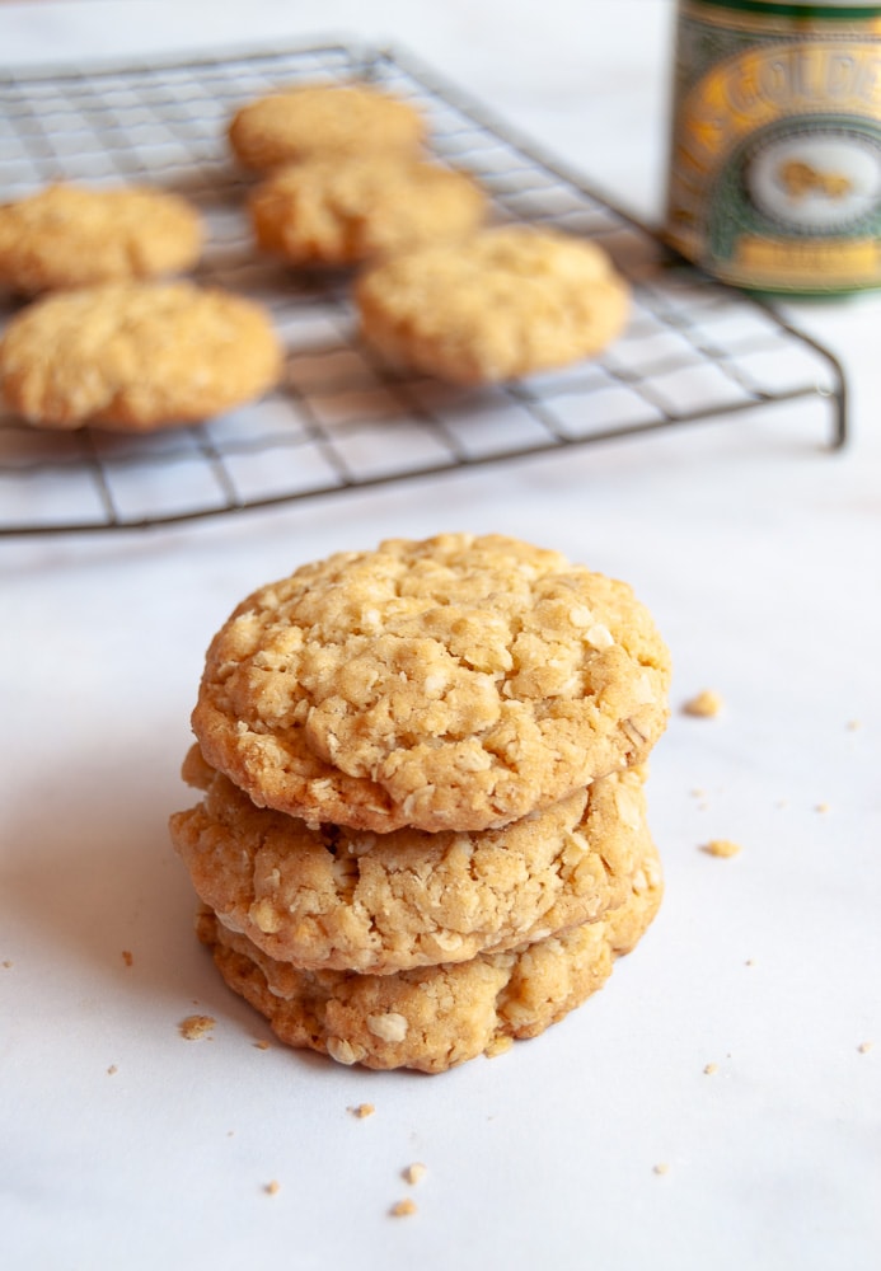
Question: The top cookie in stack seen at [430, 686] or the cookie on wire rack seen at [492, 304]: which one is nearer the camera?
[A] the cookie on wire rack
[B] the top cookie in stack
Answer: [B]

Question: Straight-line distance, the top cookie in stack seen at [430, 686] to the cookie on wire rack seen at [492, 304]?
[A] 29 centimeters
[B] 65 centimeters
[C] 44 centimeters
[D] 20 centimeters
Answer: [D]

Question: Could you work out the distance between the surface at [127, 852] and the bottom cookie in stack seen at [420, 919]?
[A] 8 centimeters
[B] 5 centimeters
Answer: [A]

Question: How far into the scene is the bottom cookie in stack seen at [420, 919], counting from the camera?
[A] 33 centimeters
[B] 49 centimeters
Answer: [A]

